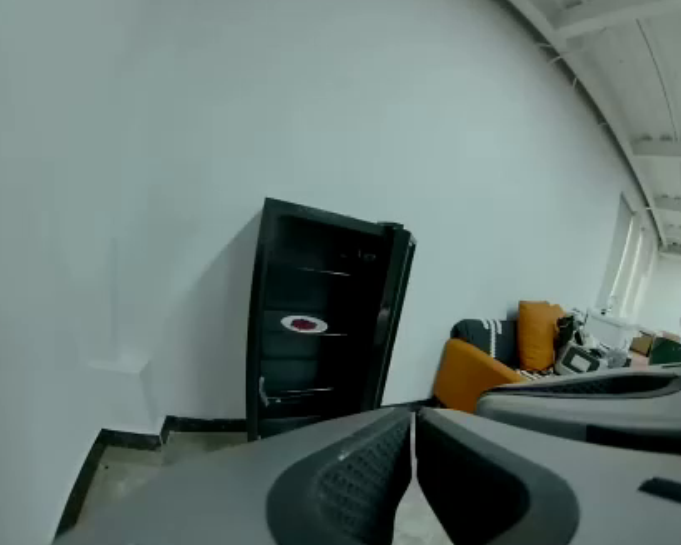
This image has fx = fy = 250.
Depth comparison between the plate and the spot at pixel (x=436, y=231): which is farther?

the spot at pixel (x=436, y=231)

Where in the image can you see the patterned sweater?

no patterned sweater visible

